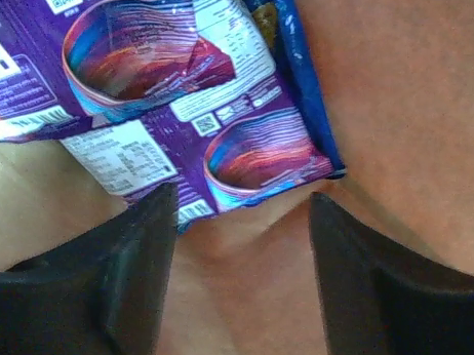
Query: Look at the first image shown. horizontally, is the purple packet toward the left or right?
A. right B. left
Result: B. left
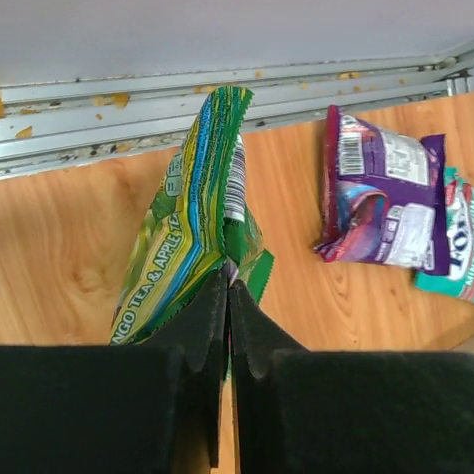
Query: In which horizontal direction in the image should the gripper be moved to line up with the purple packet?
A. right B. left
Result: A. right
